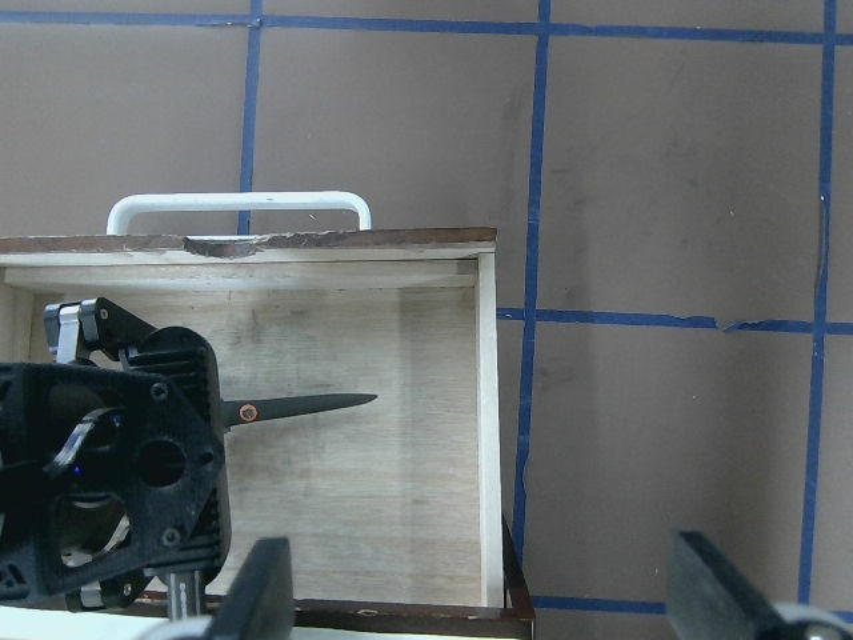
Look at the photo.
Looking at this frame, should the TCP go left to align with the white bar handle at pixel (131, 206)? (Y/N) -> Y
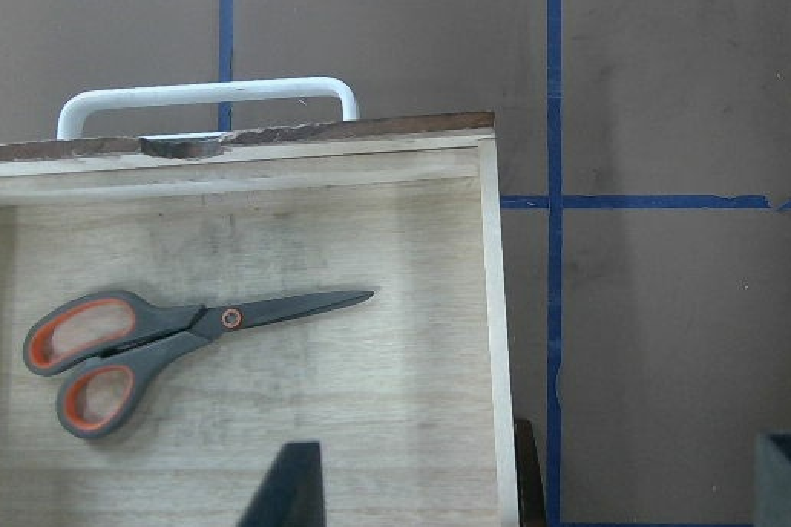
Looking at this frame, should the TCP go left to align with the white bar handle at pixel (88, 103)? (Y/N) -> Y
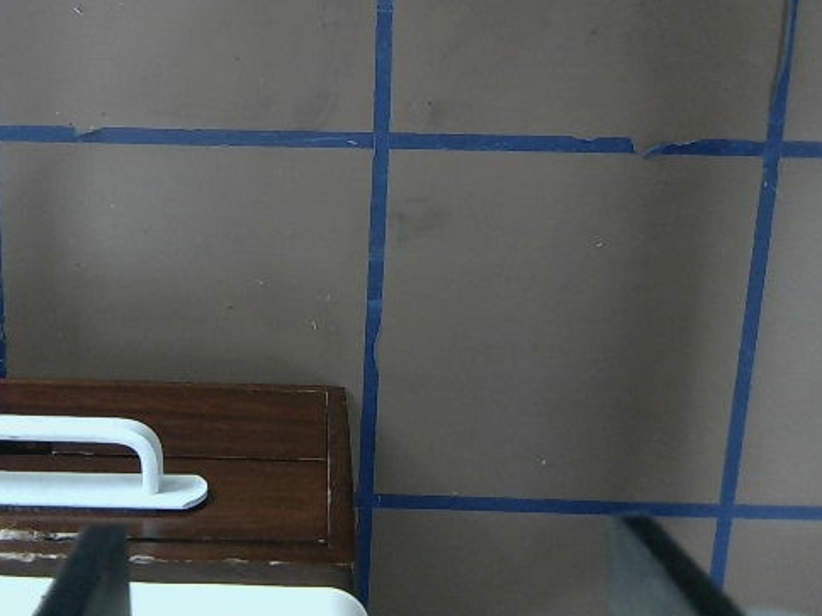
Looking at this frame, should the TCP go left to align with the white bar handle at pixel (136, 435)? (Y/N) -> Y
